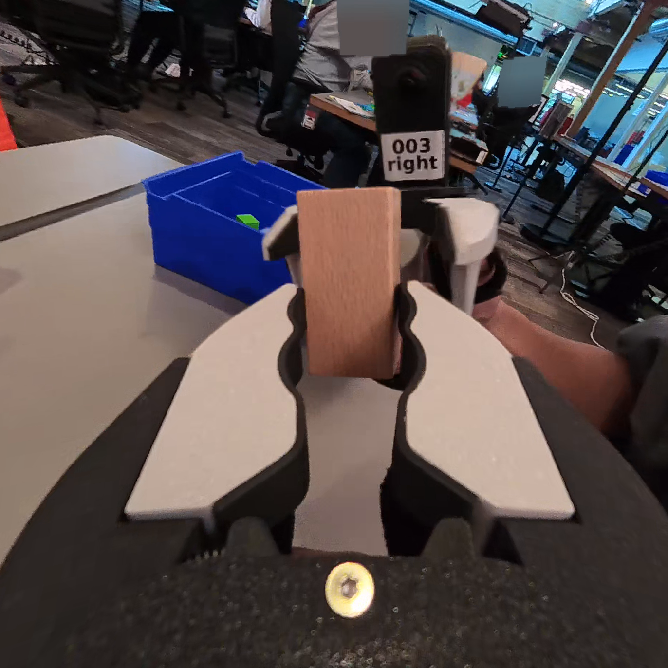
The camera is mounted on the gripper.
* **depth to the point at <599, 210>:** 3168 mm
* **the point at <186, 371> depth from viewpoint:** 92 mm
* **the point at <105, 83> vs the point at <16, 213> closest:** the point at <16, 213>
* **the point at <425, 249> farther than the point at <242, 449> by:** 138 mm
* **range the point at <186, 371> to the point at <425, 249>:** 156 mm
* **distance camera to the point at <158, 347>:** 385 mm
